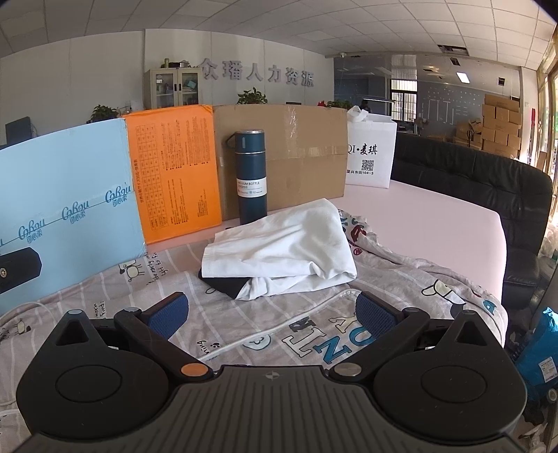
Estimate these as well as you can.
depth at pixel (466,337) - 6.9 centimeters.
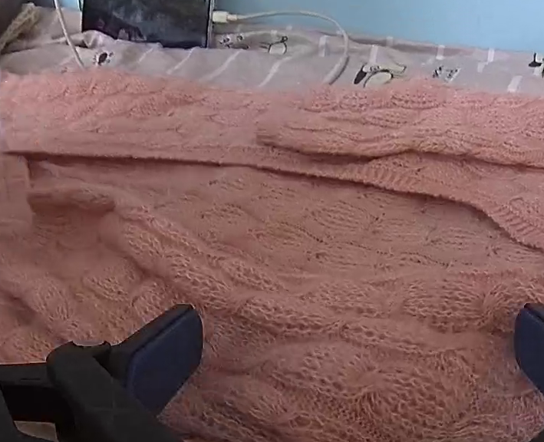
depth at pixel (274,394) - 14.5 centimeters.
